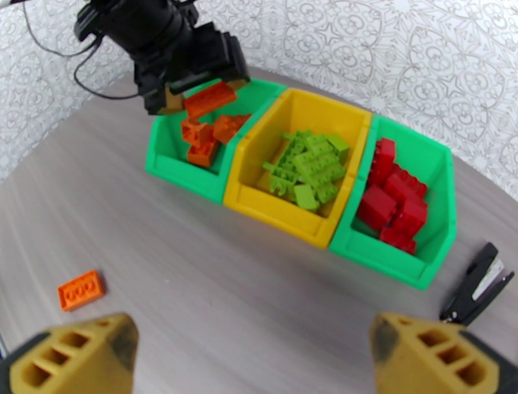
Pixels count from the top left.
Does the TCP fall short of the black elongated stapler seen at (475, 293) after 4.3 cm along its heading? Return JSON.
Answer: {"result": true}
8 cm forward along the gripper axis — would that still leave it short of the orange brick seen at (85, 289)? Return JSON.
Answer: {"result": true}
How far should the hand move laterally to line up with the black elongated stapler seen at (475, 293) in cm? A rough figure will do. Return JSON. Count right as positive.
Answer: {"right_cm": 26}
